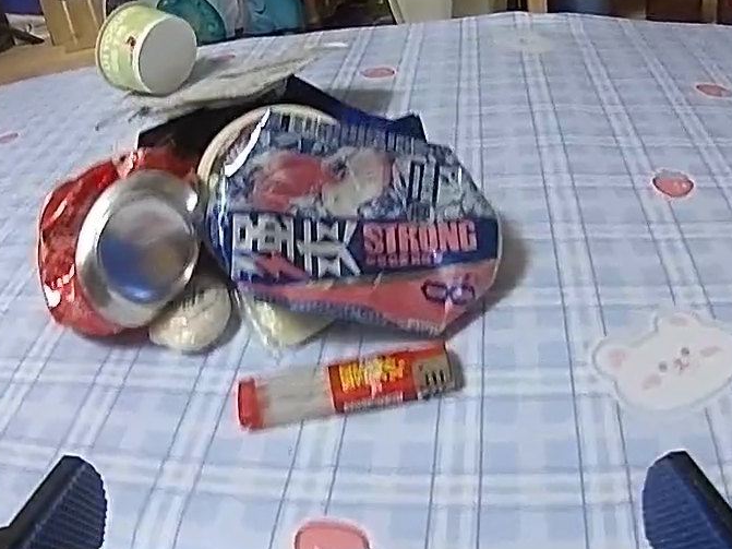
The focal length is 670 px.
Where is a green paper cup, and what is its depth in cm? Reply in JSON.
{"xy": [147, 49], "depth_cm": 53.1}
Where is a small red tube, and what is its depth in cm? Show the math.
Location: (349, 385)
Edges: (233, 408), (460, 362)
Apparent size = √((460 - 233)² + (408 - 362)²) = 232 px
Physical size ≈ 9.0 cm
Distance from the camera = focal length · physical size / apparent size = 670 · 9.0 / 232 = 26.0 cm
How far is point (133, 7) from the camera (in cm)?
54.8
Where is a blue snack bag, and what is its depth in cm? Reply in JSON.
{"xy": [366, 233], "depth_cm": 28.6}
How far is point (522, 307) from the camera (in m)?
0.289
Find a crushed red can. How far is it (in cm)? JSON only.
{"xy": [120, 254], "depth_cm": 26.5}
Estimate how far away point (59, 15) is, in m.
0.891
